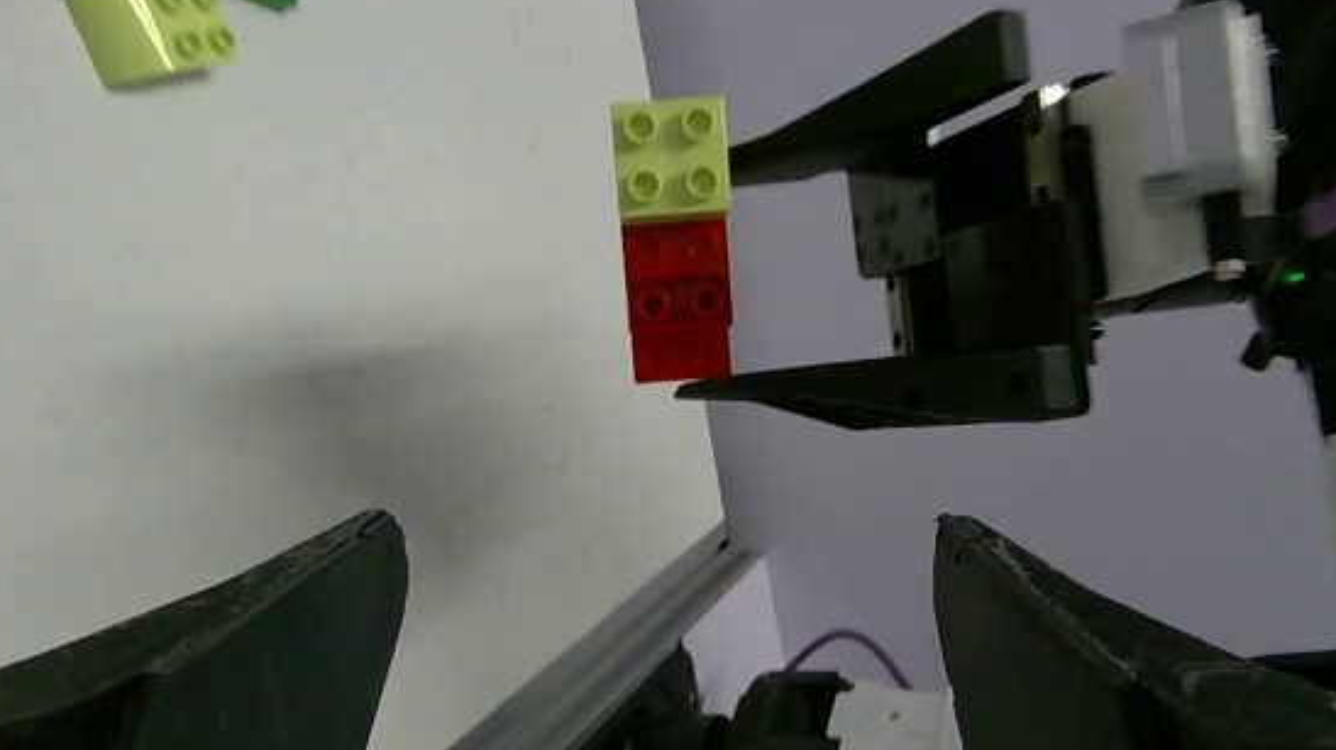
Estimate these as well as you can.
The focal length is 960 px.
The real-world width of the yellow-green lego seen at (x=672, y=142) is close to 3cm.
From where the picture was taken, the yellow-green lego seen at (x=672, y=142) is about 26cm away.
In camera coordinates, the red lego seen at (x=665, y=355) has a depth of 30cm.
